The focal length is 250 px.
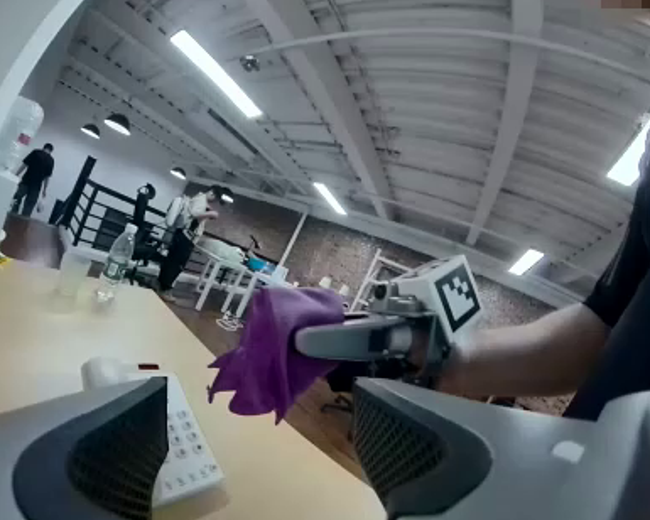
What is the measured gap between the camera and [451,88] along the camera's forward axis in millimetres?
1929

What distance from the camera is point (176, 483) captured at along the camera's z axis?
0.696 ft

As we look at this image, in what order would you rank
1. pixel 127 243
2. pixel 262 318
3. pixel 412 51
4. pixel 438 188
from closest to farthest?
pixel 262 318
pixel 127 243
pixel 412 51
pixel 438 188

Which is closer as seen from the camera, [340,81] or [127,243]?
[127,243]

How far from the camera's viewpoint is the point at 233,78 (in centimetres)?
204.0

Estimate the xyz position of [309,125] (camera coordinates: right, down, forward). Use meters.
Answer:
(-0.151, -1.920, 3.432)

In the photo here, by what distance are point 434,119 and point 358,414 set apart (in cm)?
294.3

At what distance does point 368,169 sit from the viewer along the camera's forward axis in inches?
138.19

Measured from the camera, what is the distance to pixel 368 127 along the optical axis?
300.5 cm

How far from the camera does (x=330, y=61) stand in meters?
2.017

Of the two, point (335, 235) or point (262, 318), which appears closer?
point (262, 318)

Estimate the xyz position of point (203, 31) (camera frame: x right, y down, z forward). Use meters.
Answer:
(-1.149, -2.528, 1.984)

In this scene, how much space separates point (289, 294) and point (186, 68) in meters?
3.742

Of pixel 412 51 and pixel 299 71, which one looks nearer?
pixel 412 51

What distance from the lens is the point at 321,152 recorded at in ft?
13.380

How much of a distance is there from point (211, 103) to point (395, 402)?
430.2cm

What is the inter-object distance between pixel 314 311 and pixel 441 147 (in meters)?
3.176

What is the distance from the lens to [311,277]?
5147mm

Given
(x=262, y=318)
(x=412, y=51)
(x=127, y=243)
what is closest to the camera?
(x=262, y=318)

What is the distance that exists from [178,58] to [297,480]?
3935mm

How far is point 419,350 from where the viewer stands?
22.4 cm

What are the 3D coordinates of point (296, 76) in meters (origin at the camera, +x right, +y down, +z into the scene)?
(-0.223, -2.040, 2.487)

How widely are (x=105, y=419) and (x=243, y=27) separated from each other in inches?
119.30
